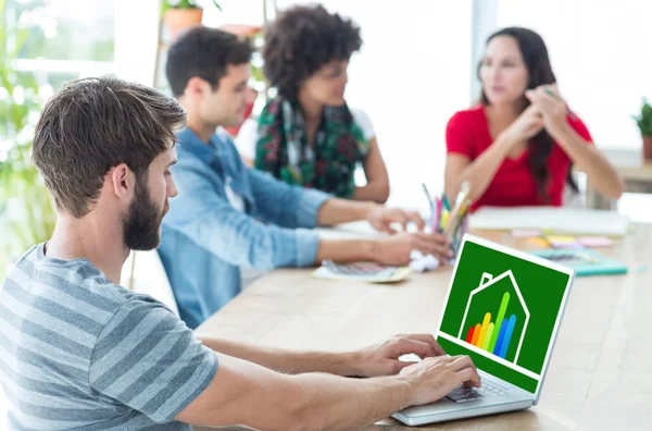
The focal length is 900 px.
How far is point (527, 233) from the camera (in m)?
2.555
